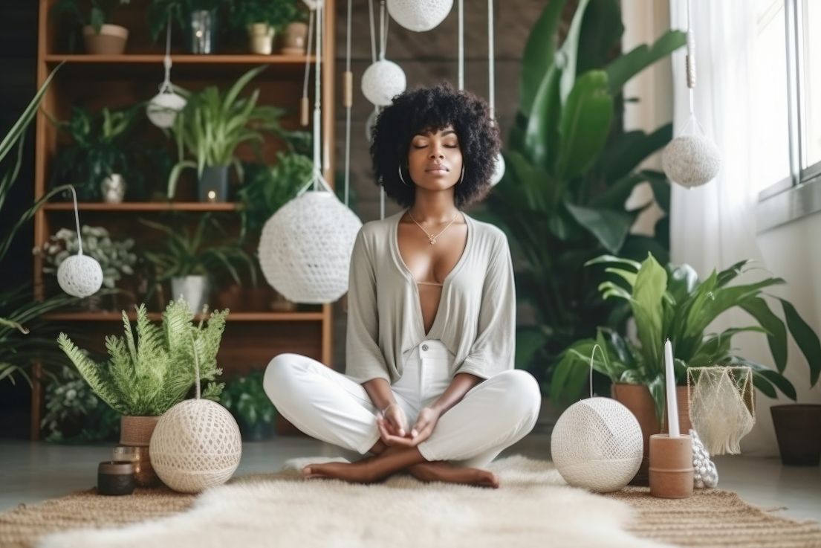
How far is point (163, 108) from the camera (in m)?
4.008
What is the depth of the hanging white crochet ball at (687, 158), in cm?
296.7
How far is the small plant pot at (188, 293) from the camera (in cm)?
401.2
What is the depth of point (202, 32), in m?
4.129
